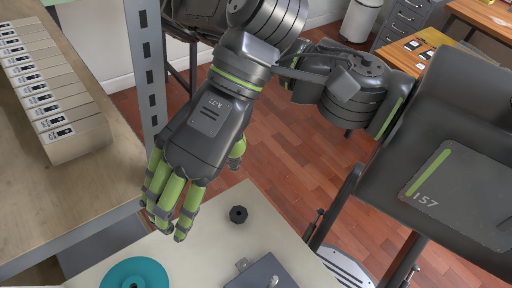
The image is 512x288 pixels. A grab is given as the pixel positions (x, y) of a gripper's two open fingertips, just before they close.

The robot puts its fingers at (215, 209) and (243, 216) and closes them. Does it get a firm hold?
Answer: No

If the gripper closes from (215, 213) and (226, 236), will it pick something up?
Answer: No

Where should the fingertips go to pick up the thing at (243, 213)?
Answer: [[223, 214], [251, 220]]

